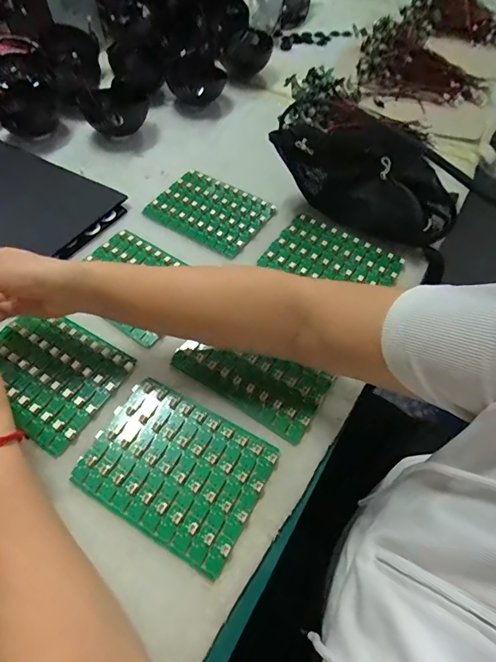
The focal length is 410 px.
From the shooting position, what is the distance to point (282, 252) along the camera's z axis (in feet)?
1.834

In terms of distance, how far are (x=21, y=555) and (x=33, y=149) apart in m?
0.647

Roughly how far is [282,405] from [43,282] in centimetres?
26.6

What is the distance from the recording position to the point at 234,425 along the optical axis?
42.5cm

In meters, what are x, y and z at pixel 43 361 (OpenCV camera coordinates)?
(-0.230, 0.034, 0.454)

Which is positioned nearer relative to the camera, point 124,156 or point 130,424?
point 130,424

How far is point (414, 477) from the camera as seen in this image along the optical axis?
359mm

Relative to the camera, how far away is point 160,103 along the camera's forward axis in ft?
2.531

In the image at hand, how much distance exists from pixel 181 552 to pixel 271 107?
2.313ft

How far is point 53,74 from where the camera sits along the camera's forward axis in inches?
29.08

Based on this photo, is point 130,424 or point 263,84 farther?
point 263,84

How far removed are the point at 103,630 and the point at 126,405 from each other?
0.642 feet

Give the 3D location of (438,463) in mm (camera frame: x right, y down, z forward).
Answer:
(143, 100, 314)

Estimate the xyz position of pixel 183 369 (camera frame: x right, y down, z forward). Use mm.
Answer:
(-73, 44, 464)

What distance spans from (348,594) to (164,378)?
26.4 cm

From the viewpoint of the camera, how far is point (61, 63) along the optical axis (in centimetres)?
74.2

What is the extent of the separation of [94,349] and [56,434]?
10.1 centimetres

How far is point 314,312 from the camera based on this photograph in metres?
0.364

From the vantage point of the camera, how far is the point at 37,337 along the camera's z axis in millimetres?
471

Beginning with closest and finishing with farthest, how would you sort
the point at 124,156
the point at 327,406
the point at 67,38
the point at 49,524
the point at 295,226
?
the point at 49,524, the point at 327,406, the point at 295,226, the point at 124,156, the point at 67,38

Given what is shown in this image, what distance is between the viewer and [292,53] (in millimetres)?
920

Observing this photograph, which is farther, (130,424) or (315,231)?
(315,231)

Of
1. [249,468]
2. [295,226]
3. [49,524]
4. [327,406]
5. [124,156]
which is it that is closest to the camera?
[49,524]
